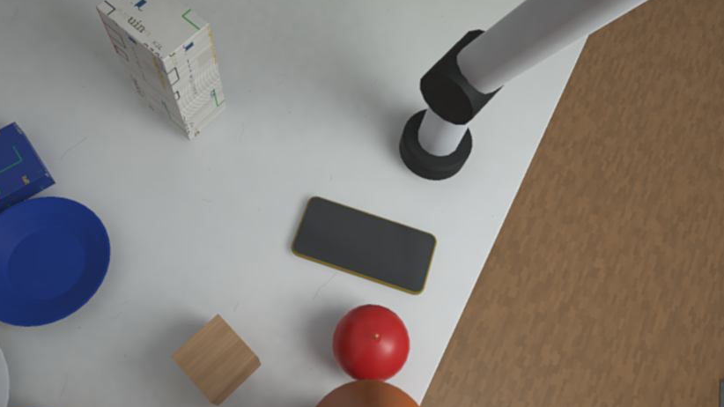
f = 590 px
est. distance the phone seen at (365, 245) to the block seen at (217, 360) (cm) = 20.7
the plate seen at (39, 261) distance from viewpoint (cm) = 63.4
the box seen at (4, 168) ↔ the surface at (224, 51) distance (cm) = 29.1
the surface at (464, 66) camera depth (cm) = 55.0
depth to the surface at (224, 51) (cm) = 76.2
